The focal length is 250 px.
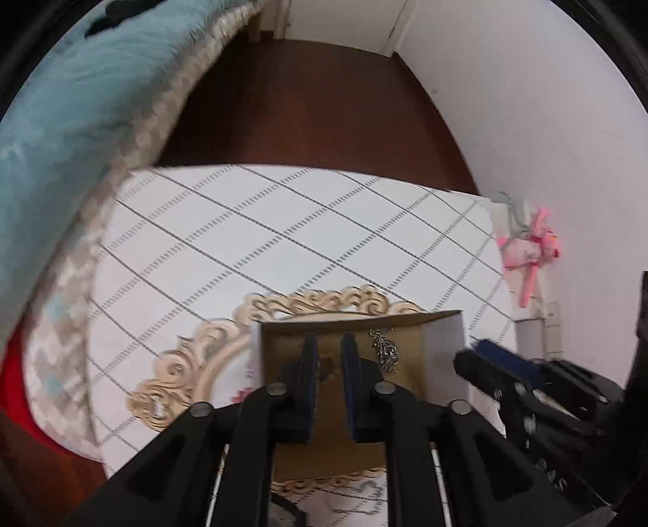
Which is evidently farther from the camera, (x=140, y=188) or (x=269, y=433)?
(x=140, y=188)

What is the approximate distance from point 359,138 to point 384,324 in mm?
973

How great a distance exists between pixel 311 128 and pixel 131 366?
101.6 cm

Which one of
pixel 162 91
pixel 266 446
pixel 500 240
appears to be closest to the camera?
pixel 266 446

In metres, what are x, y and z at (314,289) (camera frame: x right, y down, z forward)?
(-0.012, 0.014, 0.244)

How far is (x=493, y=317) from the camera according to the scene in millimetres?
287

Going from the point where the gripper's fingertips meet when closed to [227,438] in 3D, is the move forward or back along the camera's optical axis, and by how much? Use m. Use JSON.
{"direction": "back", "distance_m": 0.063}

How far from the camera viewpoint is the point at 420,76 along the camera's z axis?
113.5 cm

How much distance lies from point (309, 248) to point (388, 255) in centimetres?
9.0

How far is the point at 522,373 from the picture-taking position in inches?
4.05

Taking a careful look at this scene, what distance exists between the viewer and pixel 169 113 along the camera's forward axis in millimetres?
306

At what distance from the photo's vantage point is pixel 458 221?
321mm

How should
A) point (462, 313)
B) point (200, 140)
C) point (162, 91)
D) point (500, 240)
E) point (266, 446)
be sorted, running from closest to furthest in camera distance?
point (266, 446), point (462, 313), point (162, 91), point (500, 240), point (200, 140)

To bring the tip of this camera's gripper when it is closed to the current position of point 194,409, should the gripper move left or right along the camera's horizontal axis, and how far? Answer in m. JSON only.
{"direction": "left", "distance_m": 0.045}

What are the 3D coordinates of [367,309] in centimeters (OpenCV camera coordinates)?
(4.2, 3.5, 25.0)

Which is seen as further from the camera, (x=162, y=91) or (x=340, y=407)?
(x=162, y=91)

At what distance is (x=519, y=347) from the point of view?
690 millimetres

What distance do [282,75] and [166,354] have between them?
139.9cm

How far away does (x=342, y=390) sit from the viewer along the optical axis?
0.217 metres

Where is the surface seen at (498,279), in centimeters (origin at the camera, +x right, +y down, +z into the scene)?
(26.1, 0.6, 30.9)

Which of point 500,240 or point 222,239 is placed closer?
point 222,239

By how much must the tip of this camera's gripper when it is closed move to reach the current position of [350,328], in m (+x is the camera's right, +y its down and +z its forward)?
(0.022, 0.010, 0.078)

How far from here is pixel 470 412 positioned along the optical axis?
0.062 metres

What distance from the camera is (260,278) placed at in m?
0.235

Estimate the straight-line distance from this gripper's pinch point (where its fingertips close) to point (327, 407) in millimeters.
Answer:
118

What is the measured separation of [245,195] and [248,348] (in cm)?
16.3

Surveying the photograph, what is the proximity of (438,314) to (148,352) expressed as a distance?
273 millimetres
